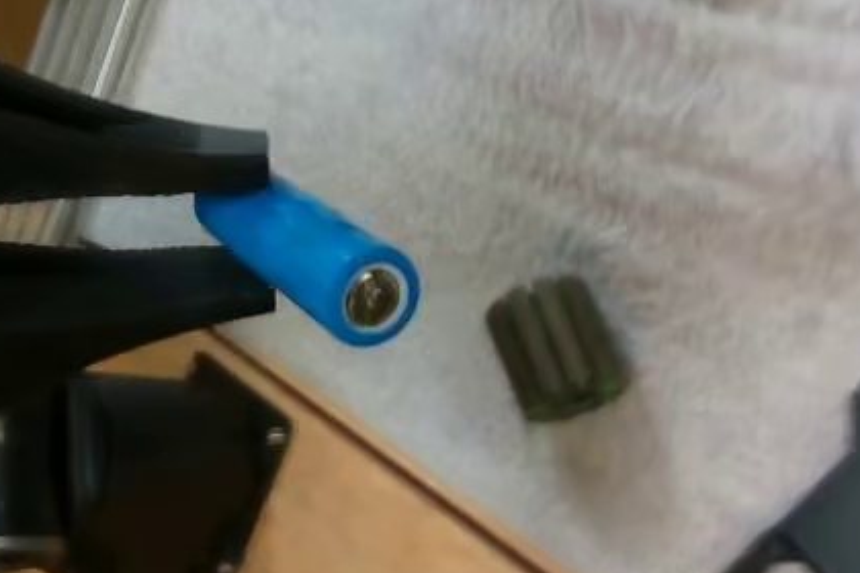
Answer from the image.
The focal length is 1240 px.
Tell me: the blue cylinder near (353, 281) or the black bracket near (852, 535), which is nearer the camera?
The blue cylinder.
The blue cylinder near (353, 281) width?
0.7 inches.
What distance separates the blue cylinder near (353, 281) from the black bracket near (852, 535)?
9.2 inches.
